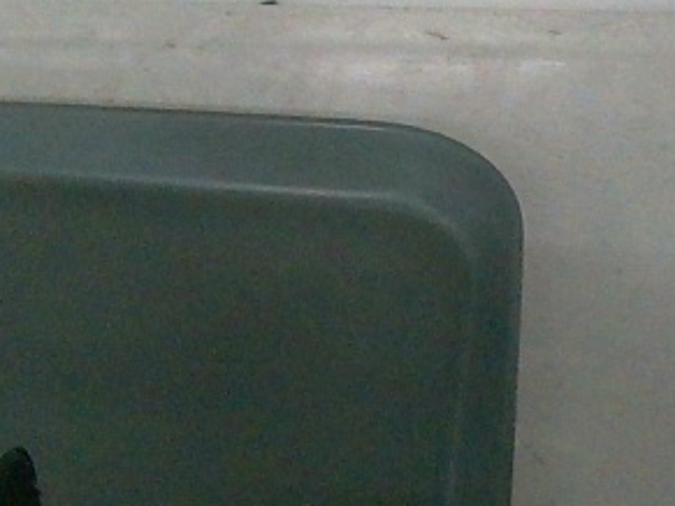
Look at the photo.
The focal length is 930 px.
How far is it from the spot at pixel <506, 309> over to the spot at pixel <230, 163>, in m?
approximately 0.081 meters
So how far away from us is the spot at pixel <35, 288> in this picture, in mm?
approximately 216 millimeters
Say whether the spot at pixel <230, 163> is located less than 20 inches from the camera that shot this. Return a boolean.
true
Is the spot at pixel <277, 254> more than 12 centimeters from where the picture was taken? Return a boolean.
true
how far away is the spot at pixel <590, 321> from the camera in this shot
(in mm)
approximately 199 millimeters
